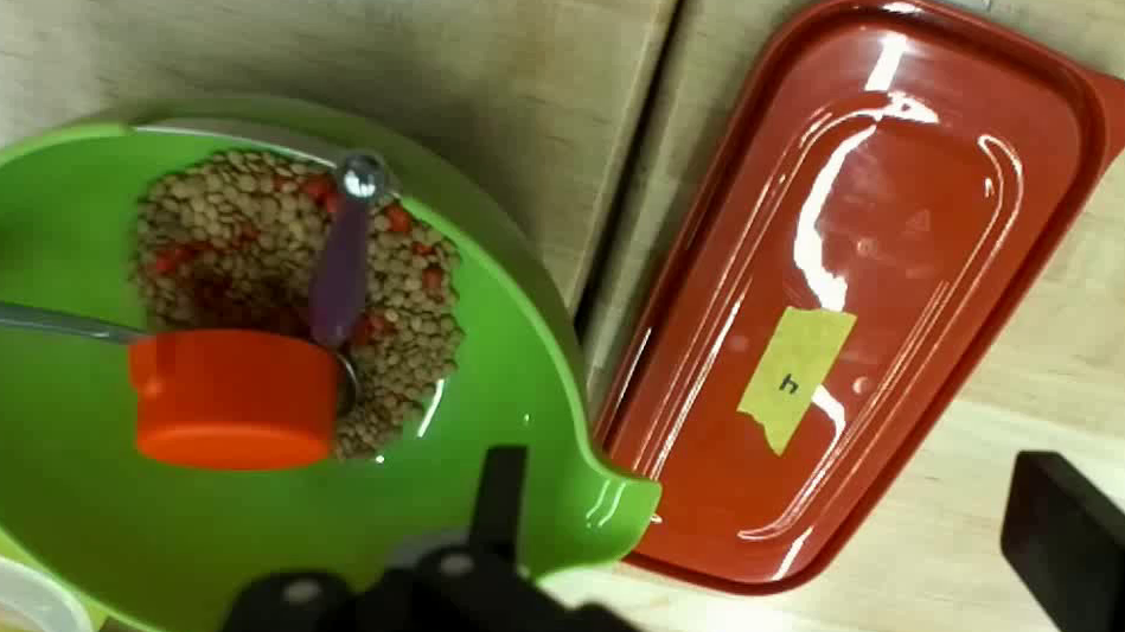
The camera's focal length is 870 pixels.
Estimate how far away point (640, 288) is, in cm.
31.2
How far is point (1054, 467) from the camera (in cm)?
14.9
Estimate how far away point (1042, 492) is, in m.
0.149
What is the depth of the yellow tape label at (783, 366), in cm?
33.5
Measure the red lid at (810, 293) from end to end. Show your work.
Physical span ≈ 23.4 cm
Edges: (638, 547), (994, 25)
Span in the image = √((994 − 638)² + (547 − 25)²) = 632 px
